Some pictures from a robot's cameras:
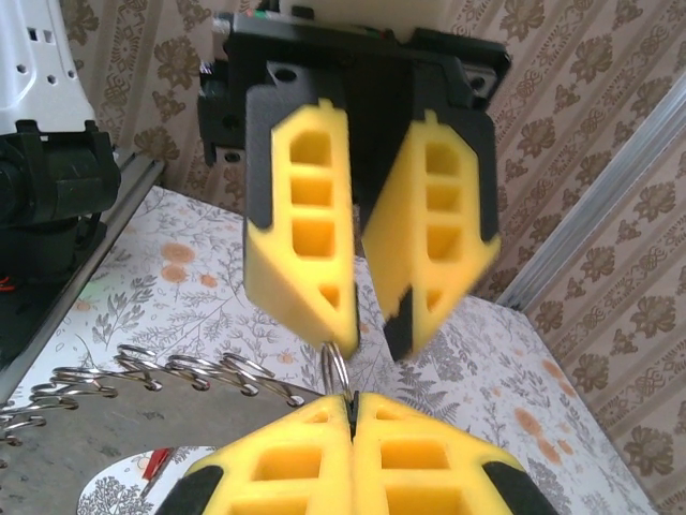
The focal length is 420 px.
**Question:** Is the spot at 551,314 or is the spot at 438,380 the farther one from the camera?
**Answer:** the spot at 551,314

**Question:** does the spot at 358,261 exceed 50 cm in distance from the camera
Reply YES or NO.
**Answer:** YES

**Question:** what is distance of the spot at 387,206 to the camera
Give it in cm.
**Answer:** about 13.2 cm

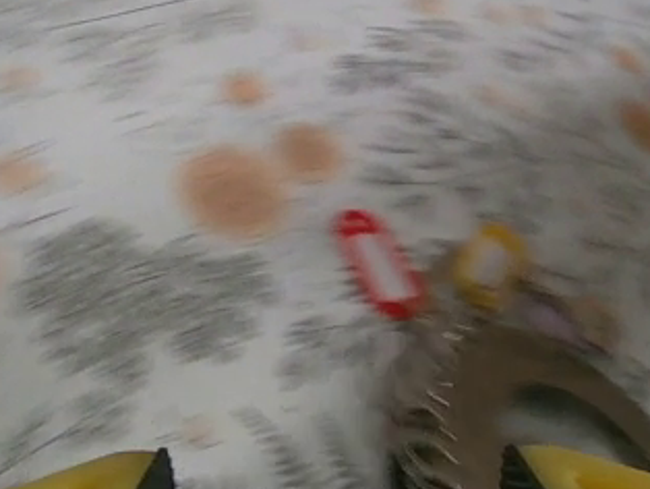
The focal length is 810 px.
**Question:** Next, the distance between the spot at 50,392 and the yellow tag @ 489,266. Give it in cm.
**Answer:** about 18.3 cm

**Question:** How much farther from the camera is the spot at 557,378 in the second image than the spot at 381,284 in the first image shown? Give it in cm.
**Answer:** 18.7 cm

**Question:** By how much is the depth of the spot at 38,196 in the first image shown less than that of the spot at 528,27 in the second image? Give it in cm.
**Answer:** 15.0 cm

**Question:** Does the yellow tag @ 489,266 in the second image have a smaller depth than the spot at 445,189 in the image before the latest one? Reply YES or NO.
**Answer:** NO

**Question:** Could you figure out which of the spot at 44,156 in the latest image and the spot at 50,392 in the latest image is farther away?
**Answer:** the spot at 44,156 in the latest image

